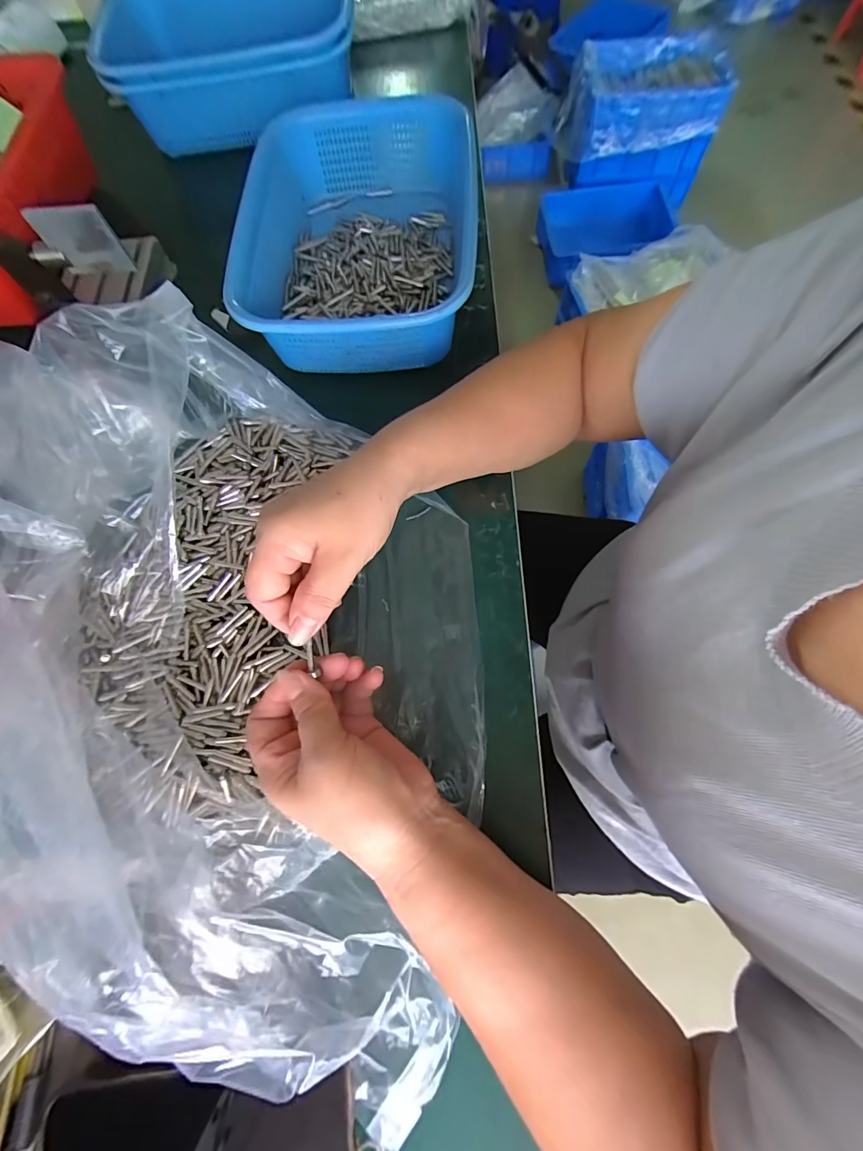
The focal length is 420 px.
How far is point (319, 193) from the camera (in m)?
0.368
